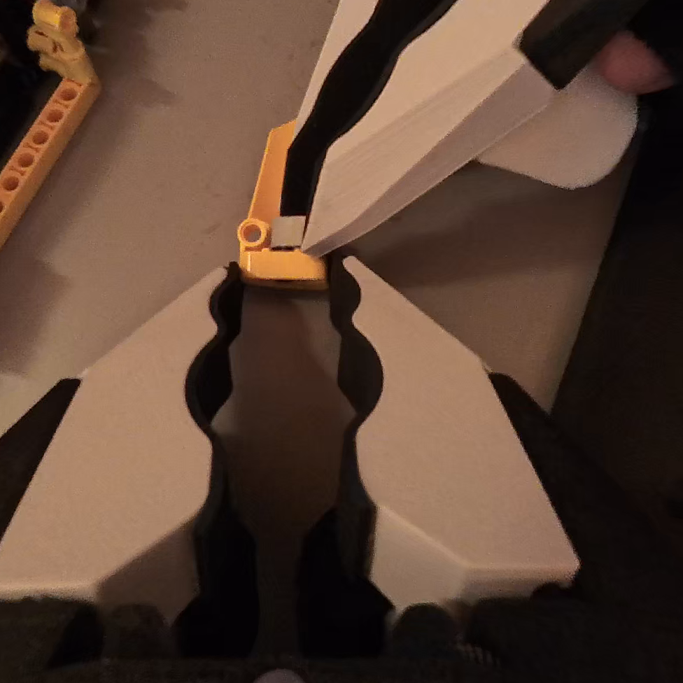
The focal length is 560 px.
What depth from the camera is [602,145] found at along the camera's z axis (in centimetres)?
13.2

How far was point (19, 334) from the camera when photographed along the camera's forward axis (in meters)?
0.145

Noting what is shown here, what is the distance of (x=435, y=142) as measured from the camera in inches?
4.23

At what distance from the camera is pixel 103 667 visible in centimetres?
5.2

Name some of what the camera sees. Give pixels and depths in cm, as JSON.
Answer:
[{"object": "connector", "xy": [285, 268], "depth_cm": 14.0}]

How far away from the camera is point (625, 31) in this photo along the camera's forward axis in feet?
0.349

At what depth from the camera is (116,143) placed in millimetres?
161

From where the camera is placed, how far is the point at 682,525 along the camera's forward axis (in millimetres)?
133

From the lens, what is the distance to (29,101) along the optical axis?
6.19 inches
